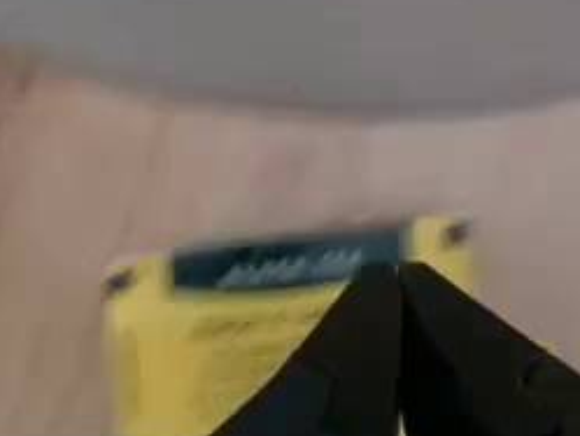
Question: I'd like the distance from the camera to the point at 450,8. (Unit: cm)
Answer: 14.0

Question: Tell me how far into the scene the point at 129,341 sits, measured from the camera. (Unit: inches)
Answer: 5.5

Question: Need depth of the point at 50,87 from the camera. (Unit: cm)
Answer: 13.8

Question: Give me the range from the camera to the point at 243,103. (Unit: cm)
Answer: 14.0

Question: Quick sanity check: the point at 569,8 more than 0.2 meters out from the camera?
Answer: no

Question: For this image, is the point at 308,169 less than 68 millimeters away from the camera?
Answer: no

